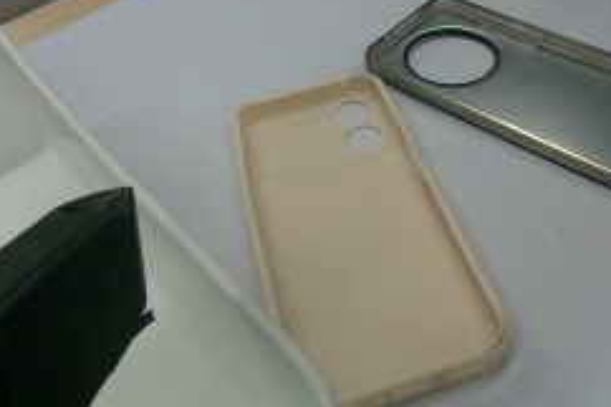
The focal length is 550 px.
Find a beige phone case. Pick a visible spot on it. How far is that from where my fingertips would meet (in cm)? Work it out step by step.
Where the fingertips would meet: pixel (396, 203), depth ≈ 11.4 cm
Beige phone case: pixel (382, 299), depth ≈ 21.3 cm
Ahead = object depth − fingertip depth = 21.3 − 11.4 = 9.9 cm
Right of the fingertips ≈ 0.3 cm
Down from the fingertips ≈ 4.4 cm
Straight-line distance = √(ahead² + right² + down²) = √(9.9² + 0.3² + 4.4²) = 10.8 cm
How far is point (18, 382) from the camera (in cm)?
6.2
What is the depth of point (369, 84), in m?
0.300
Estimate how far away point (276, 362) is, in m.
0.114
